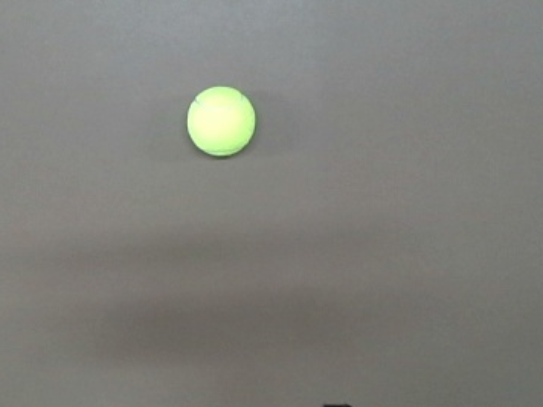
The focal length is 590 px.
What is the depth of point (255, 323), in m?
0.618
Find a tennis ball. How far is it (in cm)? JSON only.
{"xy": [220, 112], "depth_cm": 55.6}
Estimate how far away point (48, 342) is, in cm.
62.9
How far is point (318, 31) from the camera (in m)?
0.575
